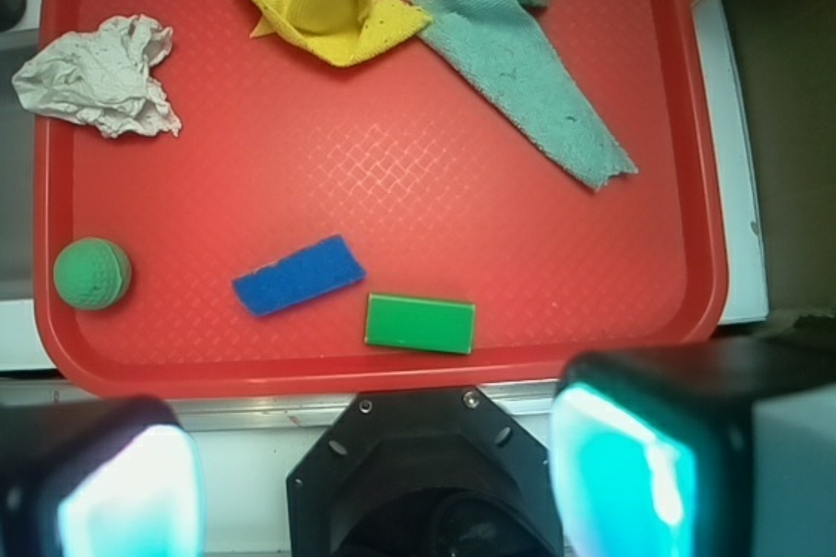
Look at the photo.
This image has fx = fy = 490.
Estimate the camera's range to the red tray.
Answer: It's roughly 34.2cm from the lens.
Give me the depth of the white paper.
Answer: The camera is 32.5cm from the white paper.
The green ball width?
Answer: 4.6cm, roughly.
